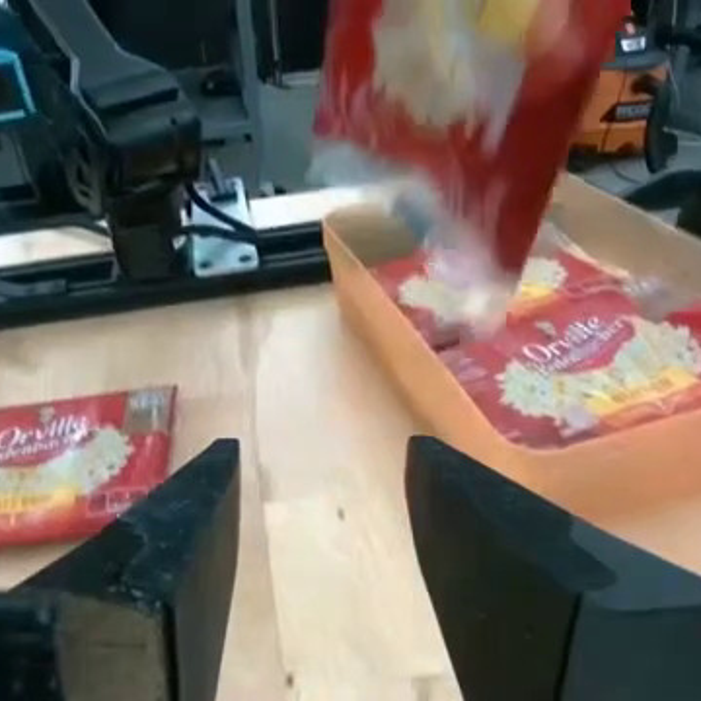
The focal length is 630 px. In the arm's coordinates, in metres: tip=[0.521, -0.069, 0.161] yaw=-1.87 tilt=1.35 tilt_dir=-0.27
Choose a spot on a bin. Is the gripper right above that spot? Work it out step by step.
Bin: at (647, 464)
Where the gripper would land: below the picture
Gap right in the picture ≈ 0.135 m
Gap up in the picture ≈ 0.108 m
Picture right, in the arm's axes = (cos(yaw), sin(yaw)) = (cos(-1.87), sin(-1.87)) = (-0.295, -0.956)
Picture up, in the arm's axes = (-sin(yaw), cos(yaw)) = (0.956, -0.295)
Move = gap right × picture right + gap up × picture up = 0.135 × (-0.295, -0.956) + 0.108 × (0.956, -0.295) = (0.063, -0.161) m
New position = tip + move = (0.521, -0.069) + (0.063, -0.161) = (0.584, -0.230) m
Length of the move = √(0.063² + (-0.161)²) = 0.173 m
Lined up (within 0.02 m)? 0.173 ≥ 0.02, so no
